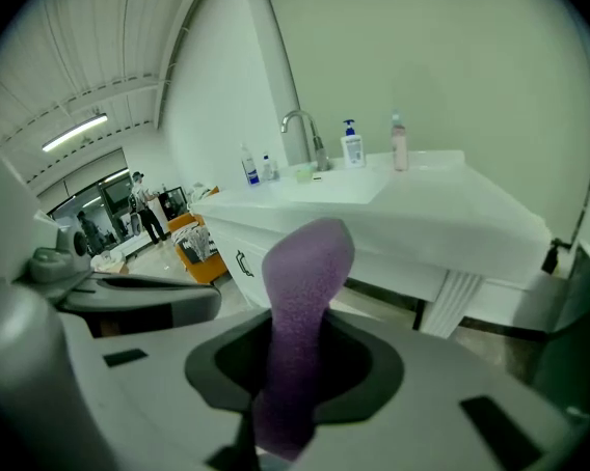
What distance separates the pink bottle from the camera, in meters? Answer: 0.37m
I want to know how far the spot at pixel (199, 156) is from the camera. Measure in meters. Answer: 1.55m
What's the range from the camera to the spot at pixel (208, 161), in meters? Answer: 1.45m
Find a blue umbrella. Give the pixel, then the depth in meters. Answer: I can't answer that: there isn't a blue umbrella in the photo.
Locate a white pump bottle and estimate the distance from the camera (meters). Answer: (351, 145), 0.45m
